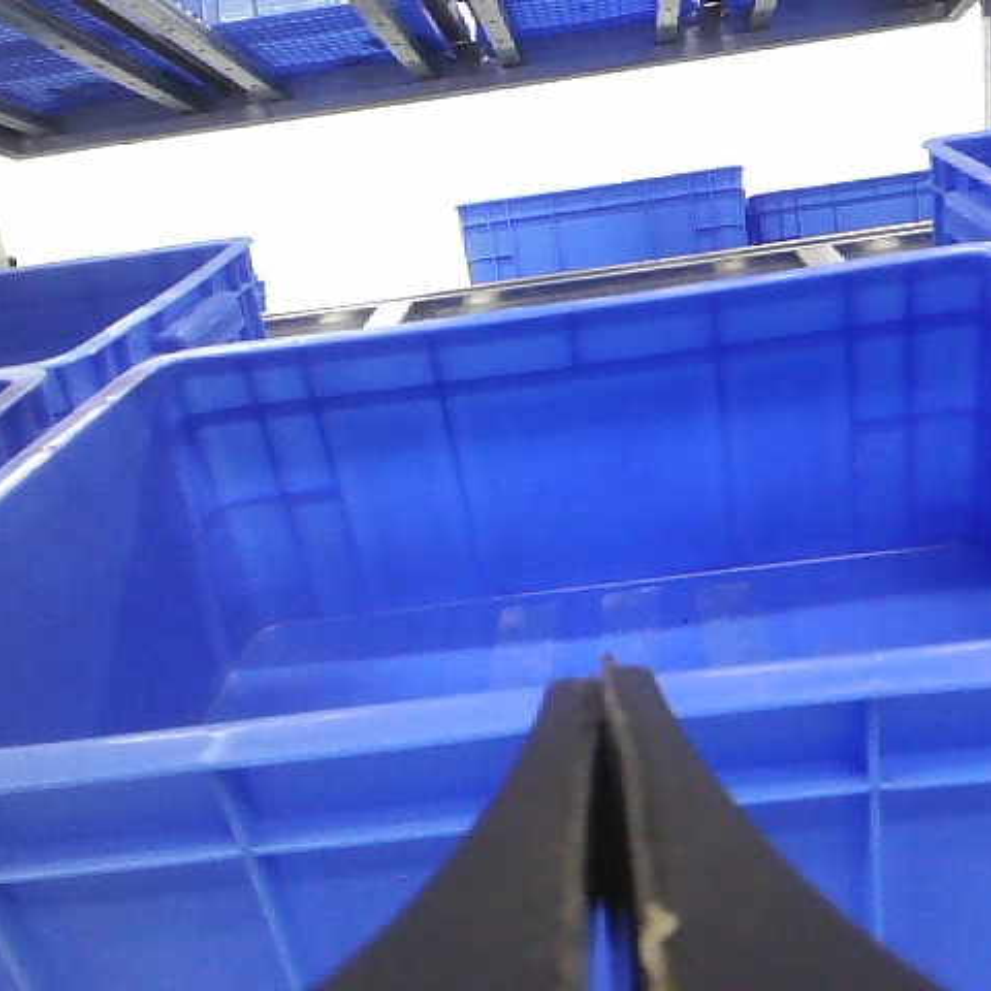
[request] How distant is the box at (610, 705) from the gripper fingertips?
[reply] 16 millimetres
